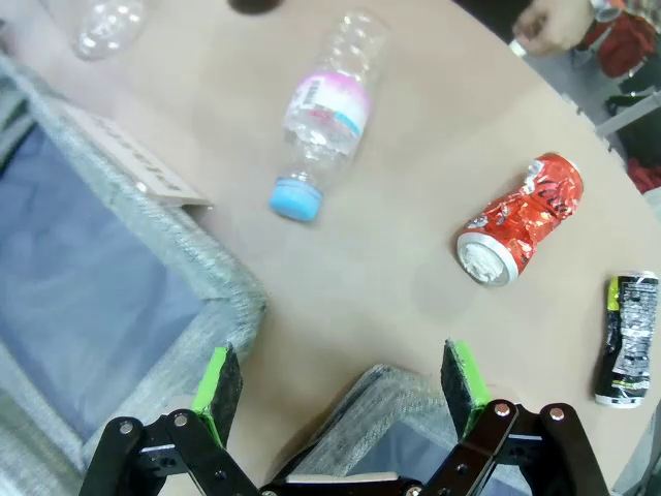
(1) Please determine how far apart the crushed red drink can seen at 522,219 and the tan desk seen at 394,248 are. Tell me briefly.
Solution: They're about 10.2 centimeters apart.
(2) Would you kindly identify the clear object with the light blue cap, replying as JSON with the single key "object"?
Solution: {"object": "plastic bottle"}
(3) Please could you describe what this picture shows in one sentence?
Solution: A black gripper with green-edged fingers is above a tan table holding plastic bottles, crushed cans and grey fabric bins, with a person's hand visible at the top right.
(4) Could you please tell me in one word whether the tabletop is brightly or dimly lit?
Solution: Brightly
